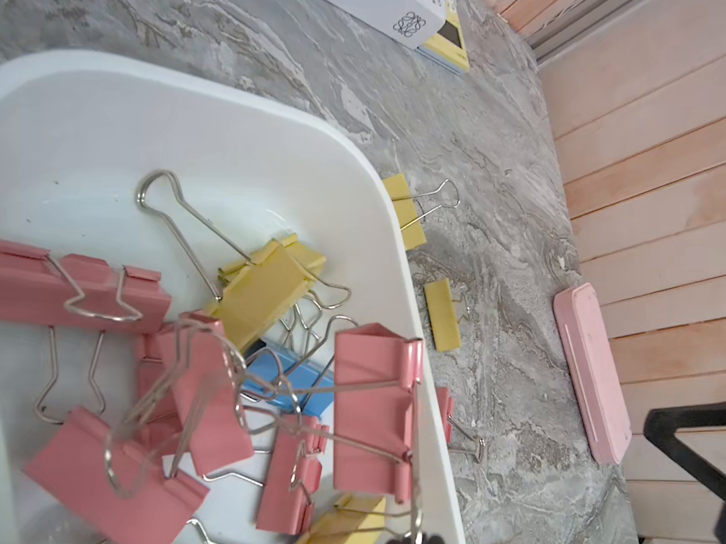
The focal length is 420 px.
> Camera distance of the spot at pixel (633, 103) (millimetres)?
579 millimetres
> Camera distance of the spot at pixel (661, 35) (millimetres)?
553 millimetres
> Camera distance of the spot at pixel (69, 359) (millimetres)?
170 millimetres
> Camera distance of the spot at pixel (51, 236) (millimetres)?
176 millimetres
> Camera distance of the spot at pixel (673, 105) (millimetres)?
544 millimetres
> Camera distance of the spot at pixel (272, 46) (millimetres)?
281 millimetres
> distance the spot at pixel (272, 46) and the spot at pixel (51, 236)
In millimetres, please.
169 millimetres
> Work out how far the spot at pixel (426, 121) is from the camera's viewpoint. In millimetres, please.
383 millimetres
